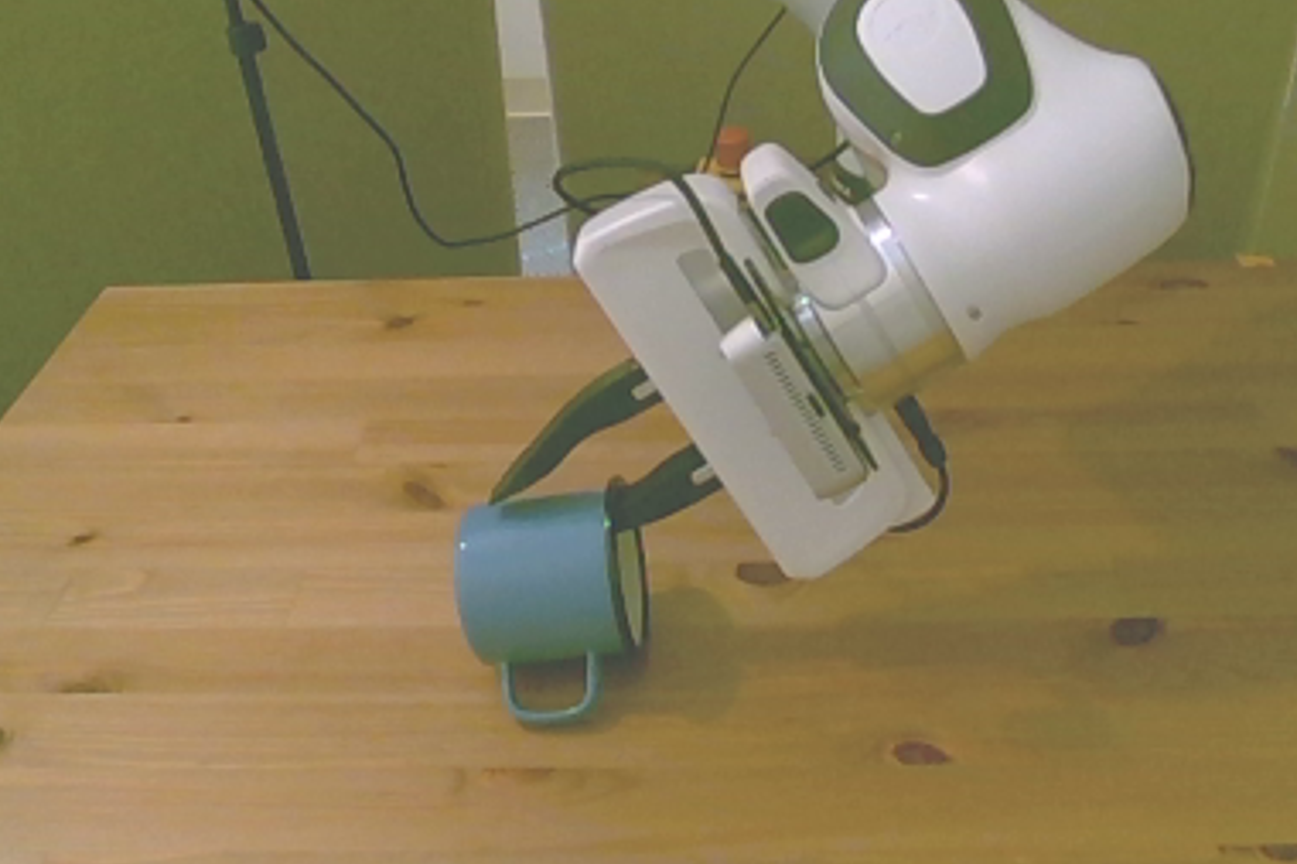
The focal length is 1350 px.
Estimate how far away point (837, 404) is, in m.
0.61
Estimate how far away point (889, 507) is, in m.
0.62
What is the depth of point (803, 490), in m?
0.62
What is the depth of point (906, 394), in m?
0.60
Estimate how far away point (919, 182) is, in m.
0.58
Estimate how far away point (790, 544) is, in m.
0.63
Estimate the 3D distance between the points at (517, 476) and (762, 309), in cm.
13.9
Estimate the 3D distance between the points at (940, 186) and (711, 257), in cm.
10.3
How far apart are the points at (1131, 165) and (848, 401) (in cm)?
15.7
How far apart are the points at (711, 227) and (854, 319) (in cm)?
7.3
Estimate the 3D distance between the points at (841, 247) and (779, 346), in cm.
5.9
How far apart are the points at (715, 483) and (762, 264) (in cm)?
11.2
